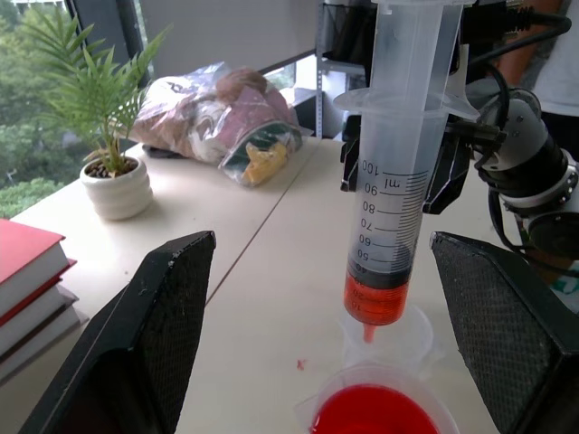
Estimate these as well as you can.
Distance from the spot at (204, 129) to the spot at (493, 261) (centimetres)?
That's roughly 61.6 cm.

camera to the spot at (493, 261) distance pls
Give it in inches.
Maybe 2.9 in.

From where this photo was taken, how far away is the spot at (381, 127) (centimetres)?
It's roughly 14.5 cm from the lens.

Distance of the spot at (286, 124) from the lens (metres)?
It's about 0.679 m away.

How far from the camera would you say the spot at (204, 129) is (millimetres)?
That's 633 mm.

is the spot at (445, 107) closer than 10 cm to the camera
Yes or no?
no

